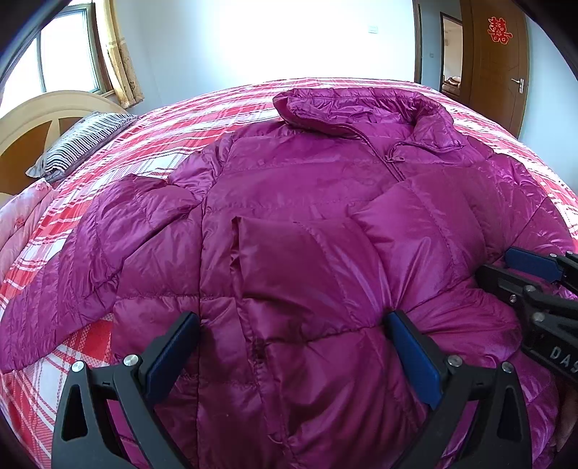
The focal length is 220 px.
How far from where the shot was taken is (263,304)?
0.298 ft

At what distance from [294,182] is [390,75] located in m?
2.256

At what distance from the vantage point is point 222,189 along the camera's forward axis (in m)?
0.168

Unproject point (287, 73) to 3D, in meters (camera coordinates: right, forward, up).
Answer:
(-0.033, 1.515, 1.536)

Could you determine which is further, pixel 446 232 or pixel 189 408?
pixel 446 232

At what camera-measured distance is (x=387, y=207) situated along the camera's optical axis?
12.7cm

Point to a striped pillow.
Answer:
(76, 144)

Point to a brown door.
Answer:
(495,69)

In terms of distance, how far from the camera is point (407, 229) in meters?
0.115

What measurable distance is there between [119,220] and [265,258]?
14.1cm

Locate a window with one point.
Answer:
(65, 57)

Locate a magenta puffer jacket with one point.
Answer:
(310, 180)

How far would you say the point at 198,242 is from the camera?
13.1 centimetres

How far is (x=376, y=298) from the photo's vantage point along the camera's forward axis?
9.9 cm

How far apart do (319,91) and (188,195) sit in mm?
231

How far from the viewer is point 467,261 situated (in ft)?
0.346

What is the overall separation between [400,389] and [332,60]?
7.216 ft

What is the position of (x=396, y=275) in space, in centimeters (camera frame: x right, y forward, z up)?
(5.3, 10.4, -1.4)

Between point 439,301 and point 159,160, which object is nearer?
point 439,301

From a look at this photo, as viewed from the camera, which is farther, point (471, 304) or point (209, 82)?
point (209, 82)

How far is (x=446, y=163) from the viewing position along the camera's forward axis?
0.183 metres
